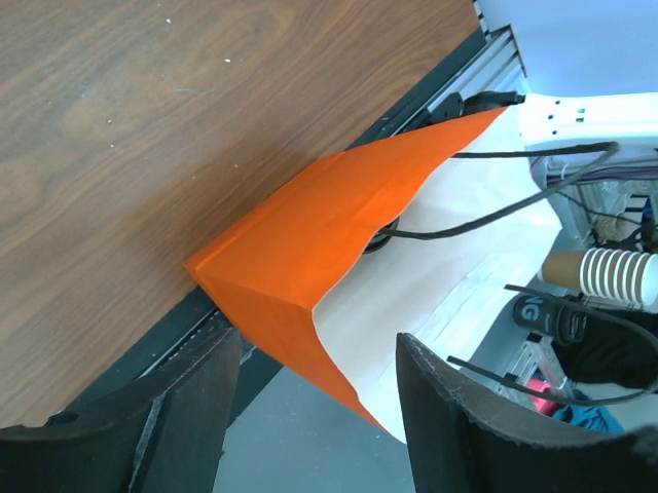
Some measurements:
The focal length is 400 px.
How far does the bag near (x=309, y=248) lie from the point of view of this shot in centimetres? Answer in a sentence.
Answer: The image puts the bag near (x=309, y=248) at a depth of 23.6cm.
How far does the point at (x=249, y=343) lie from the point of view of this shot in centimetres? Answer in a sentence.
Answer: The image puts the point at (x=249, y=343) at a depth of 46.7cm.
How far does the point at (x=145, y=476) lie from the point of view of this shot in centimetres? Answer in a sentence.
Answer: The image puts the point at (x=145, y=476) at a depth of 7.0cm.
How far does the point at (x=499, y=167) lie from the point of view of this shot in centimetres? Answer in a sentence.
Answer: The image puts the point at (x=499, y=167) at a depth of 32.6cm.
How far does the point at (x=33, y=372) lie from the point of view of this shot in centimetres? Answer in a sentence.
Answer: The image puts the point at (x=33, y=372) at a depth of 35.4cm.
